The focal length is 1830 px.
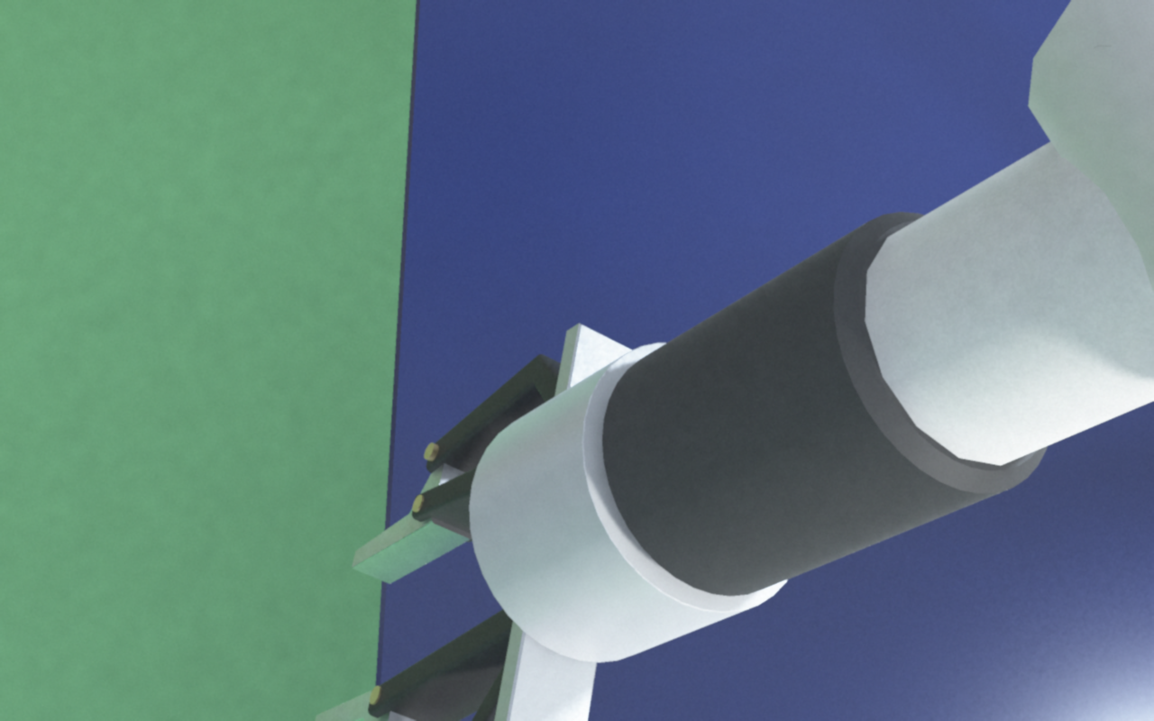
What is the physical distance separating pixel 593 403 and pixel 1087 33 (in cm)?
13.4

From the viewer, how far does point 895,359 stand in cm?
29.7

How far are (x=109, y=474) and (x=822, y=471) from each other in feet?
3.707

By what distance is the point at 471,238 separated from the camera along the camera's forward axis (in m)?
0.740

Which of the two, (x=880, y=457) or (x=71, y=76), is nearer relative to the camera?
(x=880, y=457)

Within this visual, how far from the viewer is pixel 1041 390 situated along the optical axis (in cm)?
28.3

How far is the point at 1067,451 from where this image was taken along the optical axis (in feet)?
2.302

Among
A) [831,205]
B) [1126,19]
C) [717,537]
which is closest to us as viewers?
[1126,19]

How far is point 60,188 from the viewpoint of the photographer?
149.7cm

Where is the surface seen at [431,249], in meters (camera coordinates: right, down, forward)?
(-0.059, -0.045, 0.737)

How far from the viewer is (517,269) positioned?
734 mm

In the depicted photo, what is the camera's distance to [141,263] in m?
1.464

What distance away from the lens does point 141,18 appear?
5.217 ft

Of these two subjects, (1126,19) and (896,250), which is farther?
(896,250)

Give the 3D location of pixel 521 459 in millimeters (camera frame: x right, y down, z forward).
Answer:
(-11, 20, 373)

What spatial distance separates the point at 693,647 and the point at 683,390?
33.7 centimetres

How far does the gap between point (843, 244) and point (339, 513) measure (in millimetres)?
1080

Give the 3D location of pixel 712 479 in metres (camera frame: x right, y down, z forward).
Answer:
(0.024, 0.021, 0.328)

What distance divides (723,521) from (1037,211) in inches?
3.47

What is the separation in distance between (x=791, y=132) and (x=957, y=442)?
0.487 meters

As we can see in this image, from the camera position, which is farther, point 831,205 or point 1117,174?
point 831,205

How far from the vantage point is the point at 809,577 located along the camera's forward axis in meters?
0.671

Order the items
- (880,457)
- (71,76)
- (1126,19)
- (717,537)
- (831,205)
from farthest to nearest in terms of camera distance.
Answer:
(71,76), (831,205), (717,537), (880,457), (1126,19)
